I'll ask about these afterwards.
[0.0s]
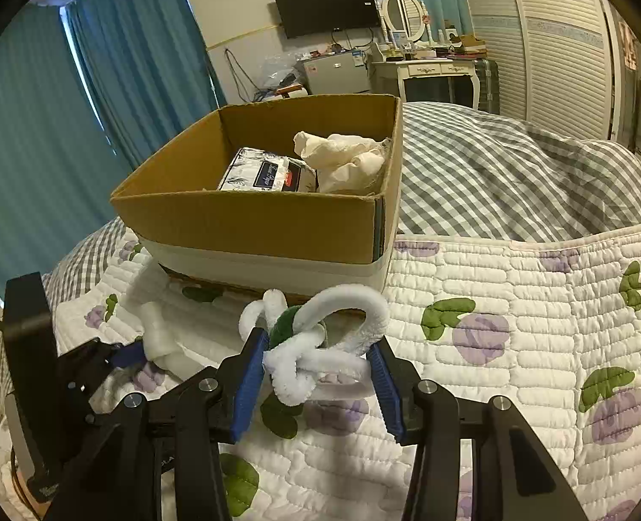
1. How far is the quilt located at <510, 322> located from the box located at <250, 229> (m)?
I get 0.193 m.
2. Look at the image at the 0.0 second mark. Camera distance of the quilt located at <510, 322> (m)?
Its depth is about 0.156 m.
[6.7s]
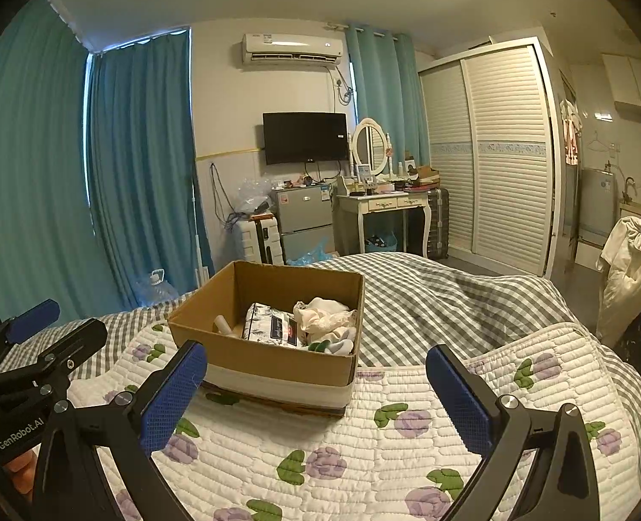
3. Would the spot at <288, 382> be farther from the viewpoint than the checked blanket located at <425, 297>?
nope
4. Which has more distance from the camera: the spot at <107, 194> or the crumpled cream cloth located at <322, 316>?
It's the spot at <107, 194>.
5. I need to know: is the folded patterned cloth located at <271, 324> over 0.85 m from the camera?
nope
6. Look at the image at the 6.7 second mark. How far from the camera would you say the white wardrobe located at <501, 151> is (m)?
The depth is 1.677 m.
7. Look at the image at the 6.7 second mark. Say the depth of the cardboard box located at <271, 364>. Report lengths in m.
0.251 m from the camera.
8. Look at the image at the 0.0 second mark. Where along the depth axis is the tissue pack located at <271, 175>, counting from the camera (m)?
Roughly 0.216 m from the viewpoint.
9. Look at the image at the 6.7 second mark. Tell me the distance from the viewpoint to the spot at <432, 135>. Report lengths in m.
2.382 m, roughly.
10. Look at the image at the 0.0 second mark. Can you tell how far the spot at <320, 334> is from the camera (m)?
Roughly 0.116 m from the viewpoint.
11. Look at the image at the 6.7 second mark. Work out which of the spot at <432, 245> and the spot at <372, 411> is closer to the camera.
The closer one is the spot at <372, 411>.
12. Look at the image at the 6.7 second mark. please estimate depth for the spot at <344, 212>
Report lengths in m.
It's 2.118 m away.
